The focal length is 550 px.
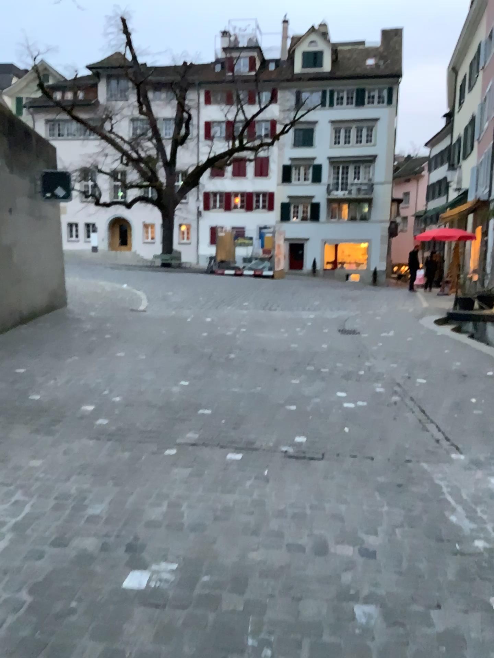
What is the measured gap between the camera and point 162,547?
2.40m

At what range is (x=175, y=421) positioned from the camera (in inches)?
166

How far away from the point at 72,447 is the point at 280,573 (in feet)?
5.98

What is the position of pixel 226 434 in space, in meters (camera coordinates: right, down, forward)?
(-0.14, 0.82, 3.98)

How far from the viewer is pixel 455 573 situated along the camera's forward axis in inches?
92.4

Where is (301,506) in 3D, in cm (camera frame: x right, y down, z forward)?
(29, 97, 288)

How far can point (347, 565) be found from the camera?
2355mm

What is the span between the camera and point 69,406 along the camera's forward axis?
14.6 ft

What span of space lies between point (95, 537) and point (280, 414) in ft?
7.59

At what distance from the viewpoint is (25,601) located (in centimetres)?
200

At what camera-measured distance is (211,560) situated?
2324mm

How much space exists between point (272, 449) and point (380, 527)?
112 centimetres

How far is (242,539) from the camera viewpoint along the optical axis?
250cm

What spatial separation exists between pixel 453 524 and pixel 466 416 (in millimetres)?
2093

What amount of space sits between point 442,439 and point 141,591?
8.99 feet

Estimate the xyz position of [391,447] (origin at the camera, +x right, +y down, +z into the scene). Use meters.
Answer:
(1.02, 0.89, 3.88)

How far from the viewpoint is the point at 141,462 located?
3.36 meters
